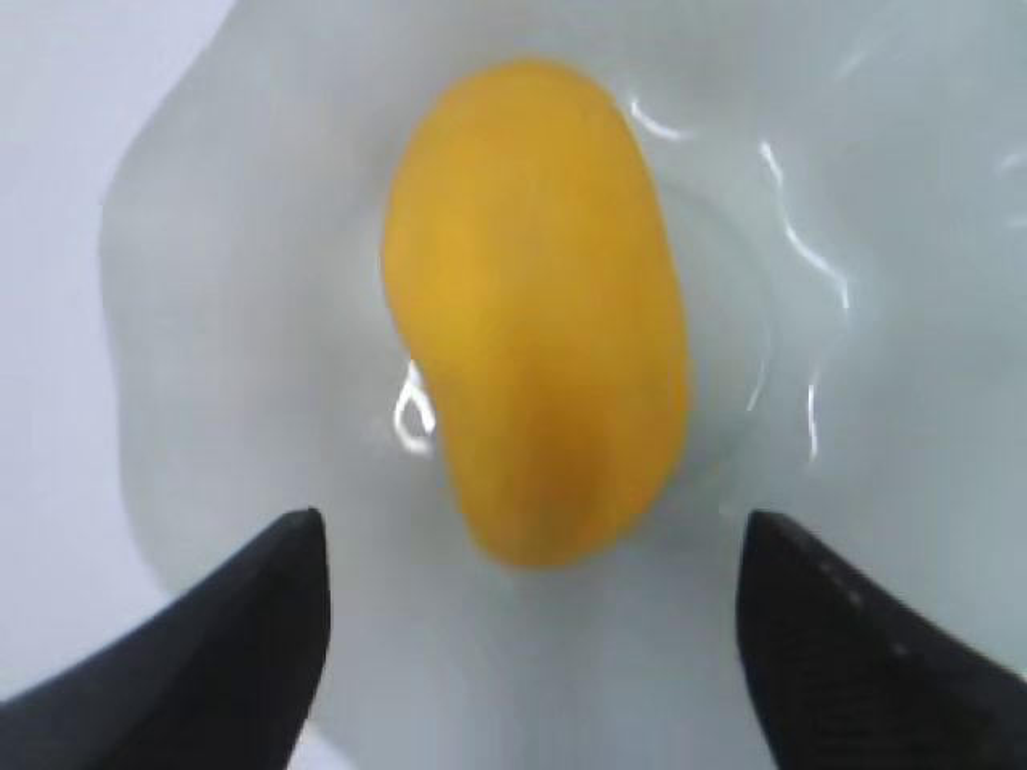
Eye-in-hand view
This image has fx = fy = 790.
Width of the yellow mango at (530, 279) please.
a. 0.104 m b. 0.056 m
b

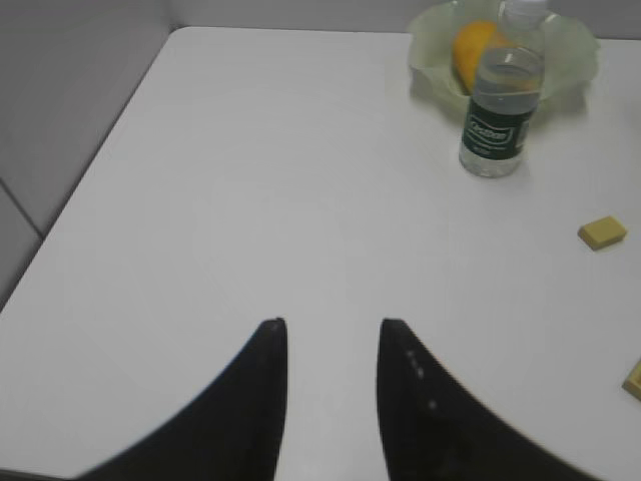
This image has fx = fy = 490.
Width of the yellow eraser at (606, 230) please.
0.022 m

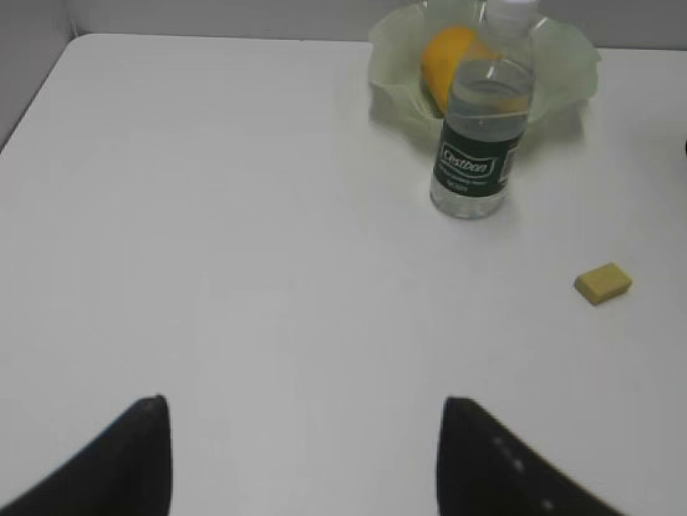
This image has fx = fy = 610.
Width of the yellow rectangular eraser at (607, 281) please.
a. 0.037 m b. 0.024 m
b

